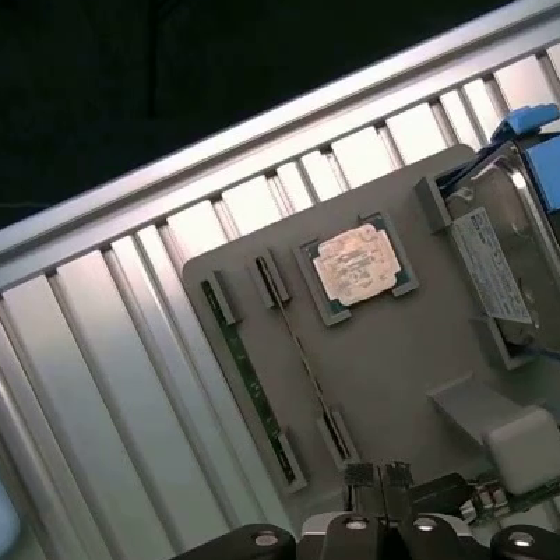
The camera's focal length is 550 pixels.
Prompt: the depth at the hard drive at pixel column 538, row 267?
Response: 23.1 centimeters.

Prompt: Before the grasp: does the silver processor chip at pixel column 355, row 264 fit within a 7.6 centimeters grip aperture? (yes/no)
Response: Yes.

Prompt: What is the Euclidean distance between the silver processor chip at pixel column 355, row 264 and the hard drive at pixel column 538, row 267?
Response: 13.6 centimeters.

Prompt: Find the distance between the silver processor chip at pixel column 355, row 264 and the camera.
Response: 34.5 centimeters.

